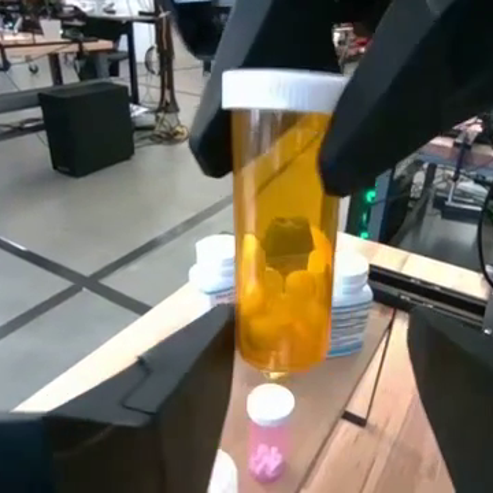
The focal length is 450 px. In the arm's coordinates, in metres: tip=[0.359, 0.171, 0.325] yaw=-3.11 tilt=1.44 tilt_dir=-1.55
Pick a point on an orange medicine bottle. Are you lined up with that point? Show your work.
Orange medicine bottle: pixel (284, 247)
Where the gripper would land if it went straight down: (331, 327)
Error right in the image: about -0.013 m
Error up in the image: about 0.002 m
Image right, in the arm's axes = (cos(yaw), sin(yaw)) = (cos(-3.11), sin(-3.11)) = (-1.000, -0.032)
Image up, in the arm's axes = (-sin(yaw), cos(yaw)) = (0.032, -1.000)
Move = error right * image right + error up * image up = -0.013 * (-1.000, -0.032) + 0.002 * (0.032, -1.000) = (0.013, -0.002) m
Goal = tip + move = (0.359, 0.171) + (0.013, -0.002) = (0.372, 0.169) m
Distance to move = sqrt(0.013^2 + (-0.002)^2) = 0.013 m
Lined up (within 0.02 m)? 0.013 < 0.02, so yes
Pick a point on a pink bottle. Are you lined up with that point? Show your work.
Pink bottle: pixel (267, 425)
Where the gripper would land if it went straight down: (331, 327)
Error right in the image: about -0.015 m
Error up in the image: about 0.091 m (as if seen from straight overhead; perspective puts the point's pixel below the landing spot)
Image right, in the arm's axes = (cos(yaw), sin(yaw)) = (cos(-3.11), sin(-3.11)) = (-1.000, -0.032)
Image up, in the arm's axes = (-sin(yaw), cos(yaw)) = (0.032, -1.000)
Move = error right * image right + error up * image up = -0.015 * (-1.000, -0.032) + 0.091 * (0.032, -1.000) = (0.018, -0.091) m
Goal = tip + move = (0.359, 0.171) + (0.018, -0.091) = (0.377, 0.080) m
Distance to move = sqrt(0.018^2 + (-0.091)^2) = 0.093 m
Lined up (within 0.02 m)? 0.093 >= 0.02, so no
